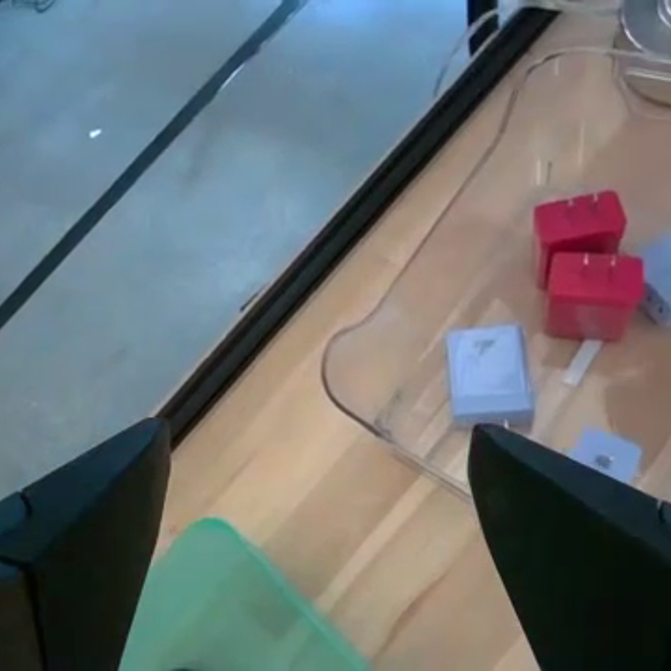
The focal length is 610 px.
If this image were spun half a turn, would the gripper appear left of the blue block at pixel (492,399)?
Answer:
no
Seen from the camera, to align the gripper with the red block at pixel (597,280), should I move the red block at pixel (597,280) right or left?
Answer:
left
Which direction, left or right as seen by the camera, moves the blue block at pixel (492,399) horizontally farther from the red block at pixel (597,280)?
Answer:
left
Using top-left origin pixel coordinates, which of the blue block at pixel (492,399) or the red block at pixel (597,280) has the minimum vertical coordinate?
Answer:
the red block
